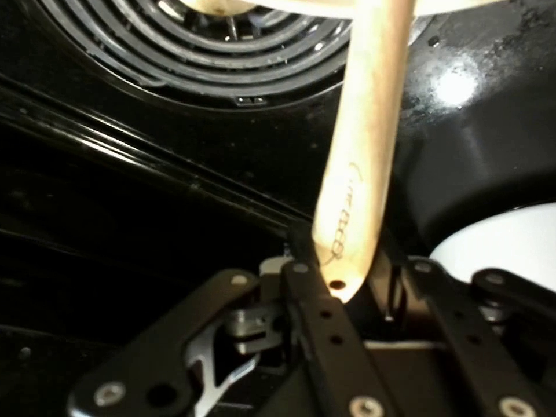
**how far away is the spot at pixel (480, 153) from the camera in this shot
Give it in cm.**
34.6 centimeters

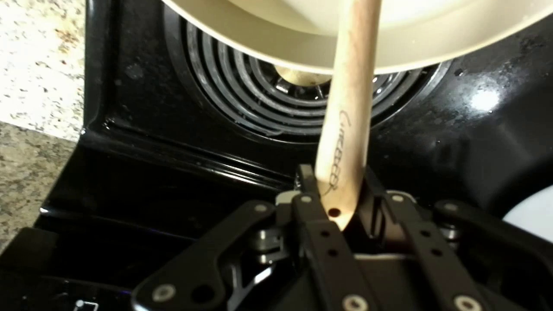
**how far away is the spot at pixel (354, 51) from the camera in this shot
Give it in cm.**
14.8 centimeters

